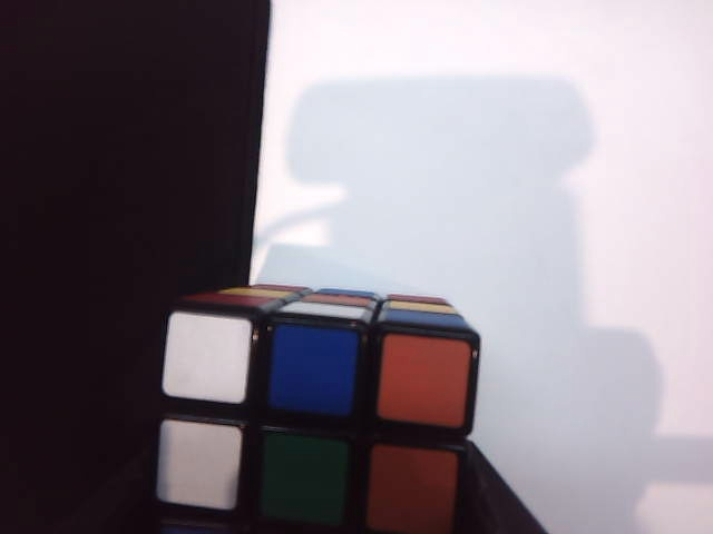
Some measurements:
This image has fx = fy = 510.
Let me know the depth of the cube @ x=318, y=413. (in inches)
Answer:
3.5 in
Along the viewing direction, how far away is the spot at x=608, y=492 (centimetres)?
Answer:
14.4 cm
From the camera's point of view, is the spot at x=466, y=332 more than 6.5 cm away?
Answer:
yes
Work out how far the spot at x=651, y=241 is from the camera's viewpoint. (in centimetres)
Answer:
14.0 cm
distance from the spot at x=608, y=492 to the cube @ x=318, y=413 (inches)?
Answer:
4.0 in
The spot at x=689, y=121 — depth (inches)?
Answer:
5.5 in
